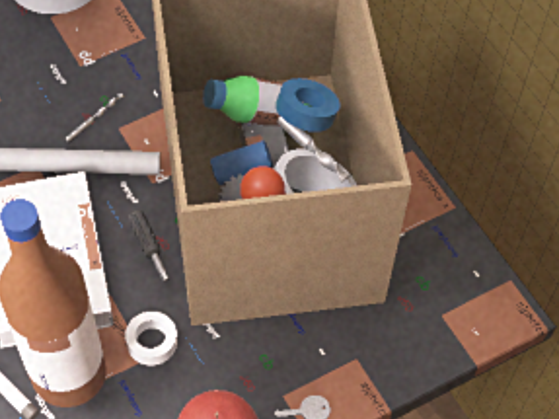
Q1. Along the viewing direction, how far away is the bottle at (244,100), in metres? Round it.
A1. 1.3

Q2. Work out whether the point at (32,219) or the point at (162,340) is the more distant one.
A2. point at (162,340)

Q3. At what distance from the camera does the hammer at (0,158) appear, in metres? Round it.
A3. 1.3

Q4. I want to know how far the cylinder at (240,162) is from the camera. Give it in metres. Round it.
A4. 1.2

Q5. For this image, determine the depth of the point at (487,287). Give it in metres. Round it.
A5. 1.2

Q6. What is the distance between the camera and the point at (322,110), in metres? Round it.
A6. 1.2

